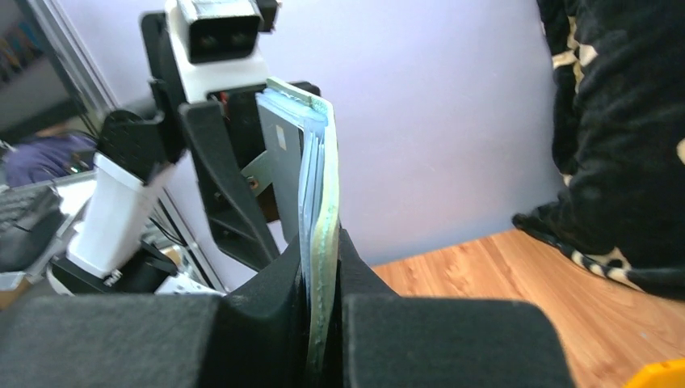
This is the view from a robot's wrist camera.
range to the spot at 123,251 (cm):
41
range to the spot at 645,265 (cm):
50
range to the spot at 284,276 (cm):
9
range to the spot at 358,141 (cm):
66
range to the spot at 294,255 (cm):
11
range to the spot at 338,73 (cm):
61
